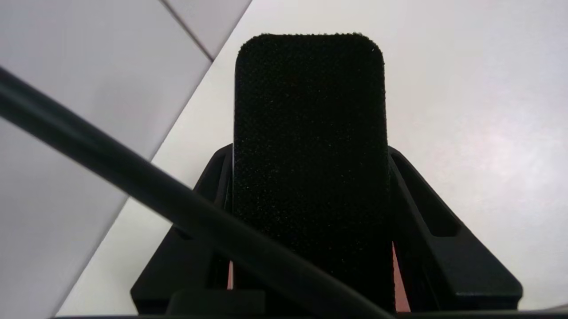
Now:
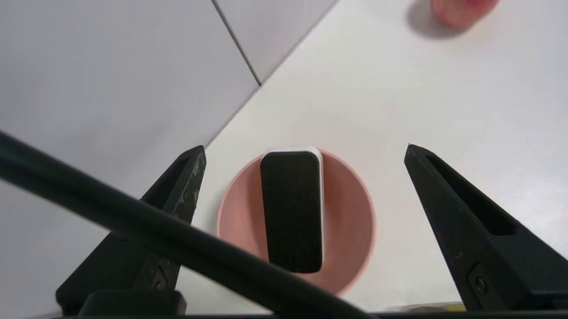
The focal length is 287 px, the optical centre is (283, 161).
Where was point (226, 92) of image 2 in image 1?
[164, 78]
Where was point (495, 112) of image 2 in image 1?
[527, 48]
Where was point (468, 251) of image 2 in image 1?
on the gripper
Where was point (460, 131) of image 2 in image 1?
[486, 82]
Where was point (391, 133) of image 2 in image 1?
[396, 99]
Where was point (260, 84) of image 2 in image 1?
[211, 59]
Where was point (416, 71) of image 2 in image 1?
[414, 12]
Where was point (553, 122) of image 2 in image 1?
out of view
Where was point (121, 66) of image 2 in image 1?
out of view
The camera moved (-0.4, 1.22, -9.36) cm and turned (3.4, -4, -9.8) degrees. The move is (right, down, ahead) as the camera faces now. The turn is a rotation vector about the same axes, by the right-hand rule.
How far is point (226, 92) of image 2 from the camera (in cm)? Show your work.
Match in image 1: (164, 78)
Lens distortion: small
Corrected for the turn = (164, 78) rotated by (-3.4, 4, 9.8) degrees = (202, 81)
Parallax in x = 202 − 226 = -24 px
Pixels from centre = 202 − 283 = -81 px
Depth = (focal length × move right − pixels from centre × move ahead) / parallax = (287 × (-0.4) − (-81) × (-9.36)) / (-24) = (-114.8 − 758.16) / (-24) = -872.96 / (-24) = 36.4 cm
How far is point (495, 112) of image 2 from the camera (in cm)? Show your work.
Match in image 1: (527, 48)
Lens distortion: small
Corrected for the turn = (527, 48) rotated by (-3.4, 4, 9.8) degrees = (574, 107)
Parallax in x = 574 − 495 = 79 px
Pixels from centre = 574 − 283 = 291 px
Depth = (focal length × move right − pixels from centre × move ahead) / parallax = (287 × (-0.4) − 291 × (-9.36)) / 79 = (-114.8 − (-2723.76)) / 79 = 2608.96 / 79 = 33.0 cm
